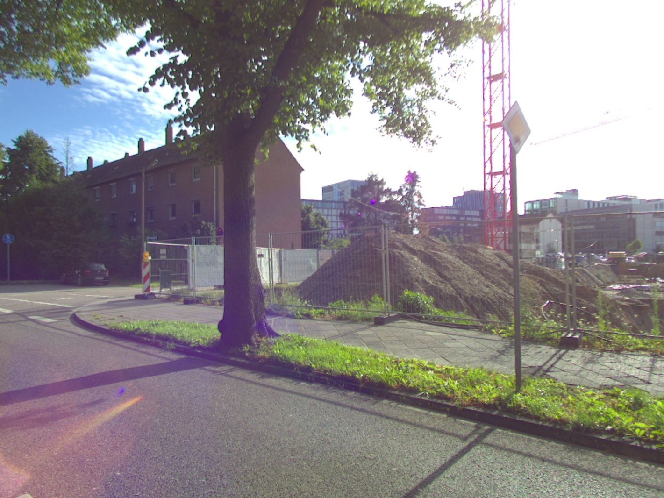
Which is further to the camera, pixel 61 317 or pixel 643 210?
pixel 61 317

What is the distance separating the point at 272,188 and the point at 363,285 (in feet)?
81.0

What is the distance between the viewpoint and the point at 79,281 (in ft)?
88.0

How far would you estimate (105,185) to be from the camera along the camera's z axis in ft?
149

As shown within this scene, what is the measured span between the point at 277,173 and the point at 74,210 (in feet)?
52.5

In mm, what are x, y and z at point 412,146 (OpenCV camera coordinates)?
(1939, -2405, 11434)

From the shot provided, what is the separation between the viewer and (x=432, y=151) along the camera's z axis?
38.1 ft

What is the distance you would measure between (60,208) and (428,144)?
95.8ft

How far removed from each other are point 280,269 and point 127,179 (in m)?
24.7

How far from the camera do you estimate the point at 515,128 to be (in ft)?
16.5

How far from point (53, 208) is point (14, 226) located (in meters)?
3.44

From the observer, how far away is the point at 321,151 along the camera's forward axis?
900 cm

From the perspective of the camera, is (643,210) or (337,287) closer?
(643,210)

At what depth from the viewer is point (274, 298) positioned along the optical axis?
66.8ft

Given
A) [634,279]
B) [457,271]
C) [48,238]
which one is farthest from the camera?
[634,279]

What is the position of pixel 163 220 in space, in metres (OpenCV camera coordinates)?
(-14.37, -2.38, 38.82)

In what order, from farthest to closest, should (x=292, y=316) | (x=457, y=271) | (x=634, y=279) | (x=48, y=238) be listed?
(x=634, y=279)
(x=48, y=238)
(x=457, y=271)
(x=292, y=316)

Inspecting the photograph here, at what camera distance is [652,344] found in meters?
7.18

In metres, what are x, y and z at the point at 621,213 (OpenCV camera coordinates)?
(4.26, -0.52, 7.20)

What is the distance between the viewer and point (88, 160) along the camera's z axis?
56.6m

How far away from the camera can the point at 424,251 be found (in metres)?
17.4

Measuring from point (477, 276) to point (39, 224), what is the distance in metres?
27.8

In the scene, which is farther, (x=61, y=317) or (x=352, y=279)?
(x=352, y=279)
